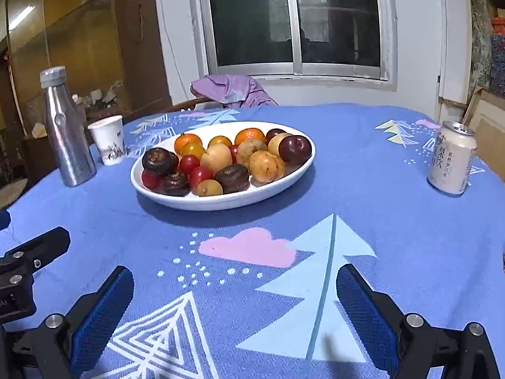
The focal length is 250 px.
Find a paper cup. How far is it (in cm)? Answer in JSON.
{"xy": [107, 131], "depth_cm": 42.2}
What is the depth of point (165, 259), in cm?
23.4
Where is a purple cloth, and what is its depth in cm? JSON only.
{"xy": [233, 90], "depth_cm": 114.9}
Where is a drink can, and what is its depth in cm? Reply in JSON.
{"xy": [446, 165], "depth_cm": 24.6}
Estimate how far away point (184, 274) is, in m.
0.22
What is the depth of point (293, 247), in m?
0.23
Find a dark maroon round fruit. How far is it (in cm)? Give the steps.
Pixel: (295, 150)
Endpoints: (278, 150), (312, 150)
Span in pixels = 312 − 278 = 34 px
Actual span ≈ 4.0 cm
Distance = focal length × actual span ÷ span in pixels = 250 × 4.0 ÷ 34 = 29.4 cm
